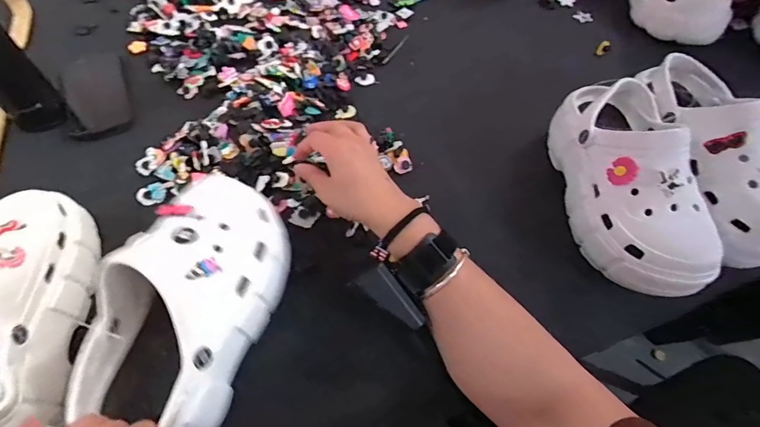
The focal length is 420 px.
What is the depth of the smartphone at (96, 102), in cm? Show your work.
Edges: (89, 54), (105, 136)
Actual span across the view ≈ 11.8 cm
Span in pixels = sqrt((105 - 89)^2 + (136 - 54)^2) = 84 px
Distance from the camera = focal length * actual span / span in pixels = 420 * 11.8 / 84 = 59.0 cm
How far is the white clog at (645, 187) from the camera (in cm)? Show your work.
Edges: (600, 84), (662, 297)
Actual span across the view ≈ 23.9 cm
Span in pixels = sqrt((662 - 600)^2 + (297 - 84)^2) = 222 px
Distance from the camera = focal length * actual span / span in pixels = 420 * 23.9 / 222 = 45.2 cm
